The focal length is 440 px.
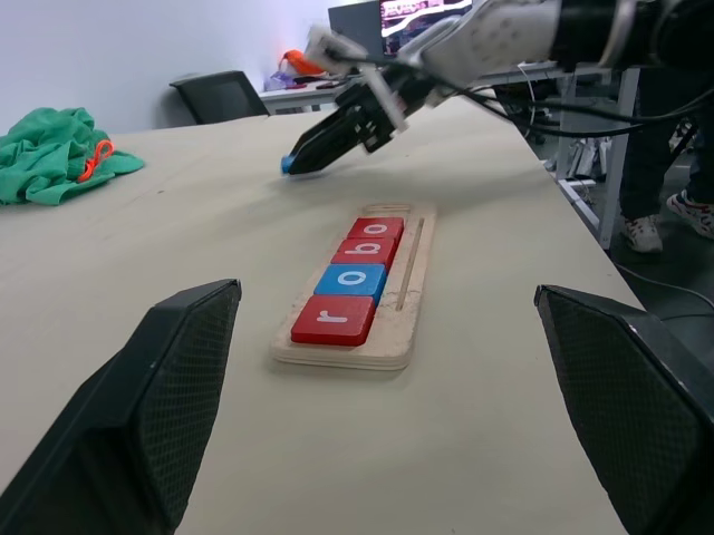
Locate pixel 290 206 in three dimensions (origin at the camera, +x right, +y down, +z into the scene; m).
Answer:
(-0.055, -0.052, 0.362)

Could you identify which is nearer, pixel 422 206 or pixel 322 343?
pixel 322 343

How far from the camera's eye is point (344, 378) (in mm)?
183

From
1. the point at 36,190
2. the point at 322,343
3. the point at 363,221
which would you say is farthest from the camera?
the point at 36,190

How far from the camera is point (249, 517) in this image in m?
0.109

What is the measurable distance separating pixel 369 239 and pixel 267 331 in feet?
0.274

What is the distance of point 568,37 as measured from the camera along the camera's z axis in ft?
1.034

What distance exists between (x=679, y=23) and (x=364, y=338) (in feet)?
1.046

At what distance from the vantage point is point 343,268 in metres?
0.232

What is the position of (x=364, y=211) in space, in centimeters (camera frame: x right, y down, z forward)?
(0.5, -4.1, 31.0)

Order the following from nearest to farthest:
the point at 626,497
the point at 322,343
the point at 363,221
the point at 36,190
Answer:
the point at 626,497 < the point at 322,343 < the point at 363,221 < the point at 36,190

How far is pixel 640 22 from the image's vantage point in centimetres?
30.4

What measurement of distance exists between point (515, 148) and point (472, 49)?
4.92 inches

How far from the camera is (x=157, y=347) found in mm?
66

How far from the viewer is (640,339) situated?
0.221ft

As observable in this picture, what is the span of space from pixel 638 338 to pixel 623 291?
163 millimetres

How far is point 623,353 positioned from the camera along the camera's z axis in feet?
0.230

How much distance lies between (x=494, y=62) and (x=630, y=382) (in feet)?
1.077

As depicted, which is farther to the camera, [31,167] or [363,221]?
[31,167]

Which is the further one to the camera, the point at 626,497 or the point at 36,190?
the point at 36,190

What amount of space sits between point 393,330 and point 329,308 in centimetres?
3.1

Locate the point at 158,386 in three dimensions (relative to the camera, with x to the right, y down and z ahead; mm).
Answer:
(-28, 17, 62)

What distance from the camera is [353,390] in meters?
0.176
